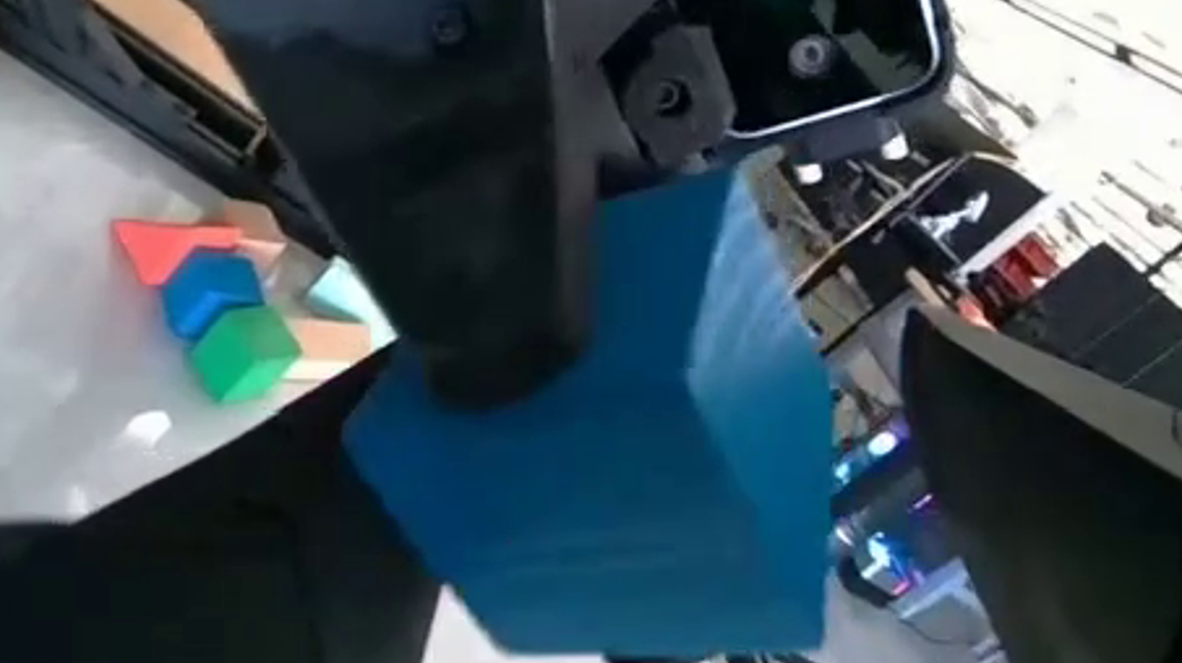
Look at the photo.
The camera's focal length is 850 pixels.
### With y measured downward from the top of the image, whose center has the lower y number, the yellow-green block at pixel (243, 356) or the red block at pixel (157, 241)?
the red block

### Suppose the photo is turned upside down. Does the yellow-green block at pixel (243, 356) end up nearer the top than the red block at pixel (157, 241)?
yes

